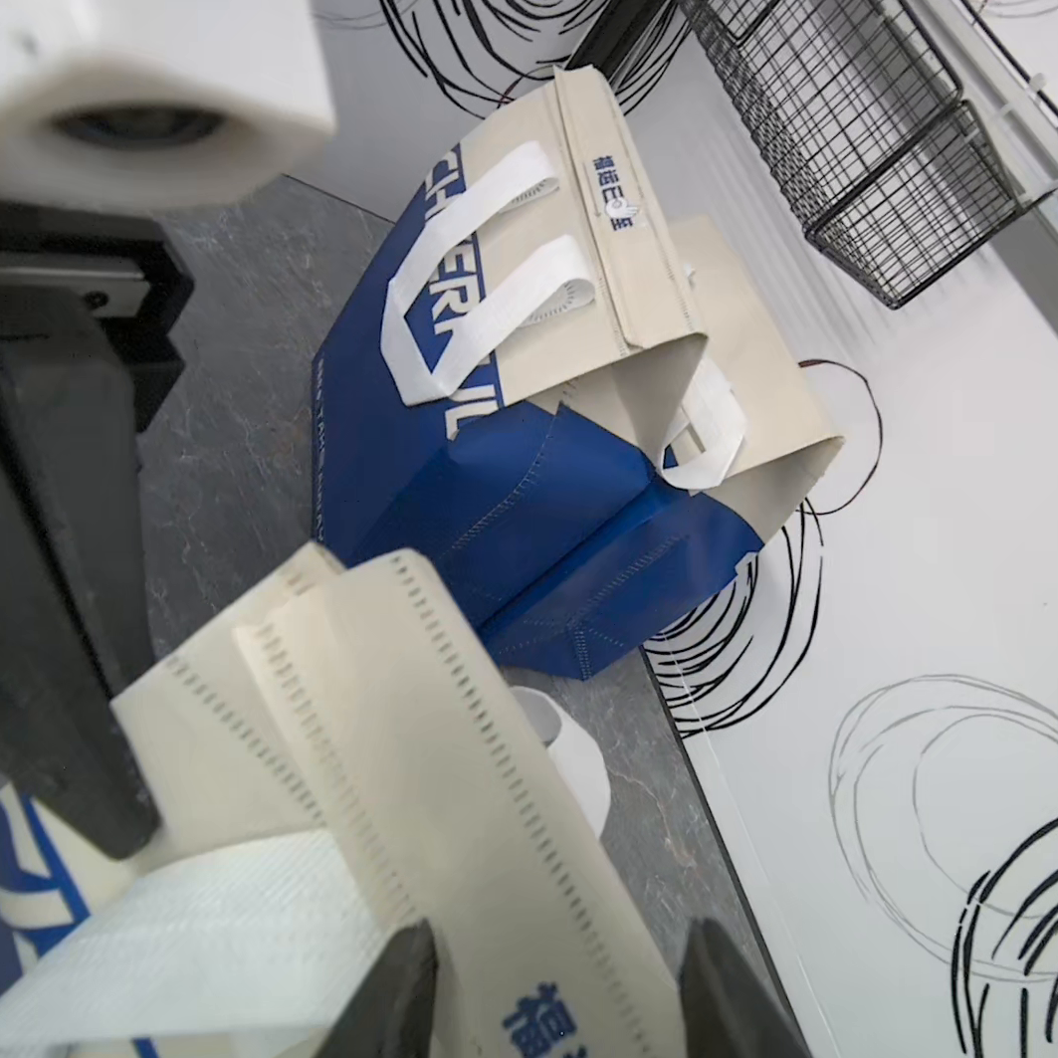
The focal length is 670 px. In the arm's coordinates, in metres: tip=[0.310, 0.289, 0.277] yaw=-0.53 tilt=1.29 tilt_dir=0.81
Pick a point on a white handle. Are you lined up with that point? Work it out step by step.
White handle: pixel (162, 949)
Where the gripper would land if lowered vertically: (547, 959)
Error right in the image ≈ -0.042 m
Error up in the image ≈ 0.003 m
Image right, in the arm's axes = (cos(yaw), sin(yaw)) = (cos(-0.53), sin(-0.53)) = (0.863, -0.506)
Image up, in the arm's axes = (-sin(yaw), cos(yaw)) = (0.506, 0.863)
Move = error right · image right + error up · image up = -0.042 · (0.863, -0.506) + 0.003 · (0.506, 0.863) = (-0.035, 0.024) m
Goal = tip + move = (0.310, 0.289) + (-0.035, 0.024) = (0.275, 0.313) m
Length of the move = √((-0.035)² + 0.024²) = 0.042 m
Lined up (within 0.02 m)? 0.042 ≥ 0.02, so no
